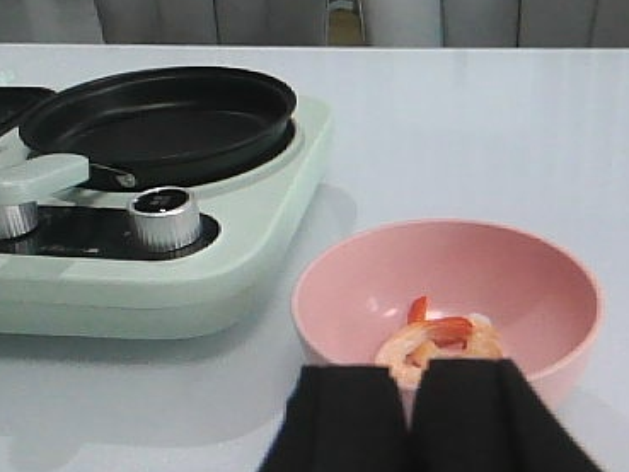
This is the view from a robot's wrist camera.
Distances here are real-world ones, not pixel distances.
<question>Checking: how far is point 152,351 from point 583,121?</question>
<answer>In the real scene, point 152,351 and point 583,121 are separated by 41.2 cm, point to point.</answer>
<question>Checking: how far is point 11,253 from point 428,435?</question>
<answer>In the real scene, point 11,253 and point 428,435 are separated by 34.9 cm, point to point.</answer>
<question>Checking: how far is point 469,215 from point 587,316?</question>
<answer>In the real scene, point 469,215 and point 587,316 are separated by 20.4 cm, point to point.</answer>
<question>How far does point 583,121 lie from the point of view of this shot?</question>
<answer>Point 583,121 appears at a camera distance of 67.1 cm.</answer>
<question>In this image, which is closer: point 152,351 or point 428,435?</question>
<answer>In the depth comparison of point 152,351 and point 428,435, the closer one is point 428,435.</answer>
<question>Depth of point 11,253 from the viewer?</question>
<answer>From where the picture was taken, point 11,253 is about 41.1 cm away.</answer>
<question>Point 126,266 — depth?</question>
<answer>The depth at point 126,266 is 39.5 cm.</answer>
